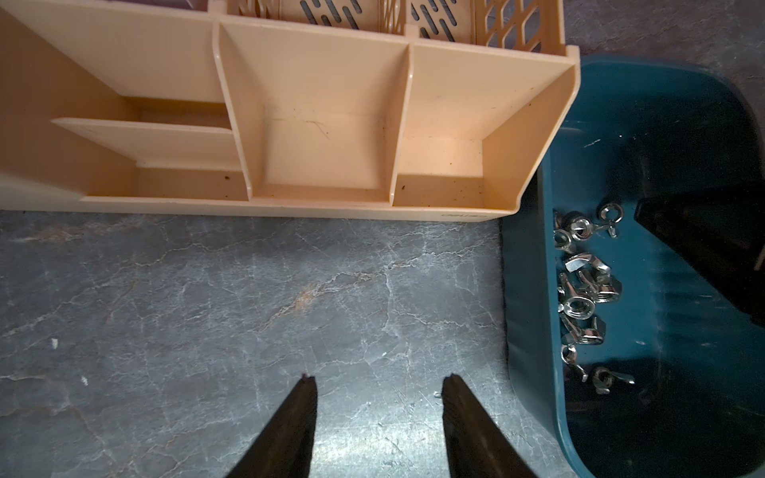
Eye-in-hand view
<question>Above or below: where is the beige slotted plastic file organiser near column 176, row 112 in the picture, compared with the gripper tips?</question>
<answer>Above.</answer>
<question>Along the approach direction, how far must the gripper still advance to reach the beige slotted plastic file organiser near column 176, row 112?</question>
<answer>Roughly 12.8 cm.</answer>
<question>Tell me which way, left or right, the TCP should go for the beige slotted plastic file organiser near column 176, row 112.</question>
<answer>Left.</answer>
